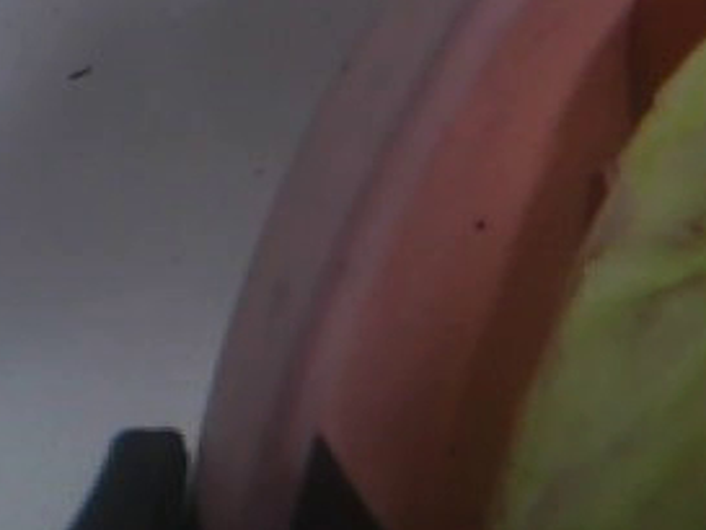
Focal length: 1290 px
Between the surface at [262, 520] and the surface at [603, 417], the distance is 3.7 cm.
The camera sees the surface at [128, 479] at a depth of 10.3 cm.
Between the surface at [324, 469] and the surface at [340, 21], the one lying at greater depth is the surface at [340, 21].
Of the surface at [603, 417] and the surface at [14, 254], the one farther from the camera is the surface at [14, 254].
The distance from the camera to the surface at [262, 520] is 9.9 cm.
